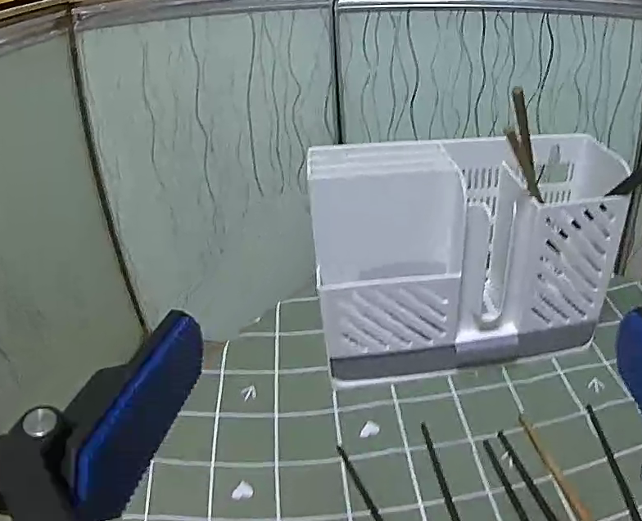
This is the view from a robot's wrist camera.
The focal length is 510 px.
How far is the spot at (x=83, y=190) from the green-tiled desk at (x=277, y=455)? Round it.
Approx. 0.65 meters.

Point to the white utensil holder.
(x=457, y=259)

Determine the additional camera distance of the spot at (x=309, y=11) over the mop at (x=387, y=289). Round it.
This image doesn't seem to have a mop in it.

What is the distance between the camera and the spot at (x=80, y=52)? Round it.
Approx. 0.72 meters.

